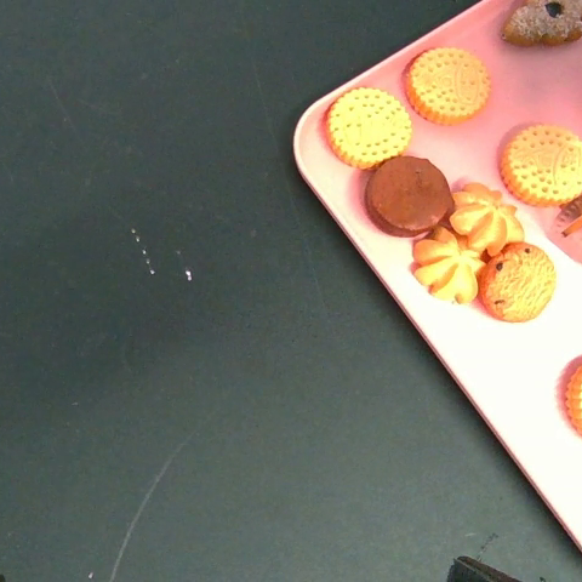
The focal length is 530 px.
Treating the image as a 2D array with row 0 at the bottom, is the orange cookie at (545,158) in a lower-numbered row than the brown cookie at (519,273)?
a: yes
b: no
b
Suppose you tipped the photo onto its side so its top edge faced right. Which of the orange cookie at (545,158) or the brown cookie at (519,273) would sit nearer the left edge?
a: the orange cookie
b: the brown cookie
b
